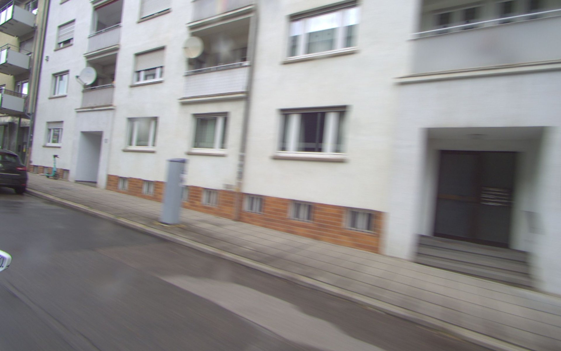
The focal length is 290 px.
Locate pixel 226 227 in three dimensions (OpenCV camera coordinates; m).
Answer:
(-1.56, 1.19, 8.16)

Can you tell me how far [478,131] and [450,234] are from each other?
2537mm

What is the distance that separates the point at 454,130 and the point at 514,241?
2.89 metres

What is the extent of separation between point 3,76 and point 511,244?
31.3 m

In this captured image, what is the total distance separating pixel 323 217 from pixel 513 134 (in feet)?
14.8

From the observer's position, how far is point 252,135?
9047 millimetres

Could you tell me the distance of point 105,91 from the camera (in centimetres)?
1369

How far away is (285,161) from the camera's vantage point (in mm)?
8388

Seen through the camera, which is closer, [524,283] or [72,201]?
[524,283]

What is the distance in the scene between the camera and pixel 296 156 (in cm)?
836

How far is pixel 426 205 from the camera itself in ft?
24.3

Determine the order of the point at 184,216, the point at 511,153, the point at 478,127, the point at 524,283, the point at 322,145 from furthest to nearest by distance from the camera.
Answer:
the point at 322,145 → the point at 184,216 → the point at 511,153 → the point at 478,127 → the point at 524,283

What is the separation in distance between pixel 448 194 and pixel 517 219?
1.46 metres

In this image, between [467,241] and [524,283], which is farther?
[467,241]

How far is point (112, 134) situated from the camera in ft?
43.5

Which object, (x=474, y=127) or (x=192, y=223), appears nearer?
(x=474, y=127)

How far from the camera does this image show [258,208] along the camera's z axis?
9.54 m

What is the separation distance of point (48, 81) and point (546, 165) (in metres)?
23.1

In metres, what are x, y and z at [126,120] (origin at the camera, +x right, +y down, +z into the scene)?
(-6.90, -2.68, 12.77)

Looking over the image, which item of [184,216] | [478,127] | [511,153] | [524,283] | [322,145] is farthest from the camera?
[322,145]

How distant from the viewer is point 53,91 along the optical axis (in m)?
17.1

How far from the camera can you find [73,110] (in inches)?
603

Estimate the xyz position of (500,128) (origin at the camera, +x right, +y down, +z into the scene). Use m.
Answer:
(4.38, -1.07, 5.79)
